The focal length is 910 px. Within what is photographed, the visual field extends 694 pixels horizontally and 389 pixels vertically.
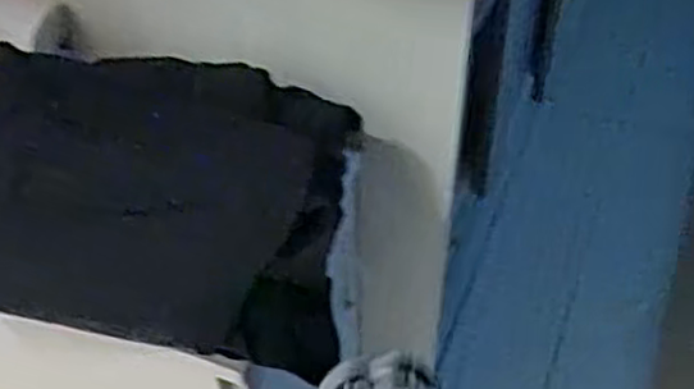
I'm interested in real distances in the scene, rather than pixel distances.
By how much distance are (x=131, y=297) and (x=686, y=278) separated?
136.5 centimetres

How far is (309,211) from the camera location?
0.753m

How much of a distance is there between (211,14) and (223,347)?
40.7cm

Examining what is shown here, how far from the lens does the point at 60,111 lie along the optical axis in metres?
0.778

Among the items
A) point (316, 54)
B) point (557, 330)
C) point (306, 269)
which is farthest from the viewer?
point (557, 330)

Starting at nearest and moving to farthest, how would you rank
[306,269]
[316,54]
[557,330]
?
[306,269]
[316,54]
[557,330]

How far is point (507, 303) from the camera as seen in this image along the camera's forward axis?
5.309 ft

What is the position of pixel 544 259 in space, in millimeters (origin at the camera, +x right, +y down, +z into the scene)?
(360, 118, 1672)

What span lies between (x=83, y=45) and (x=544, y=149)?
1048 mm

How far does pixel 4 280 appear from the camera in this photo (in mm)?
724

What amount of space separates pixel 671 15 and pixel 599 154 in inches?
10.86

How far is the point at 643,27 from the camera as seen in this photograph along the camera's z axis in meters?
1.689

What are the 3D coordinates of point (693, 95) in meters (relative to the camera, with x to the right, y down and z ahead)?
(0.630, -0.180, 1.683)

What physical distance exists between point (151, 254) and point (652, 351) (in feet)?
3.734

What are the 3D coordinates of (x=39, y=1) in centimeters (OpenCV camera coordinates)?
(-30.1, -18.8, 88.8)

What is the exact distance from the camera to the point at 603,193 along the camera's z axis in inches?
67.51

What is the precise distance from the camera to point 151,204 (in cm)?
74.1

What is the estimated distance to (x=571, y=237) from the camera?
1695mm

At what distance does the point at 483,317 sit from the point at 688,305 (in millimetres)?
467

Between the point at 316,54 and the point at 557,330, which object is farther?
the point at 557,330

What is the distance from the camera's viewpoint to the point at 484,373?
1.561 meters

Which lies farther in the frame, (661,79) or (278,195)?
(661,79)

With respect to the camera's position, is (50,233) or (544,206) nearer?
(50,233)
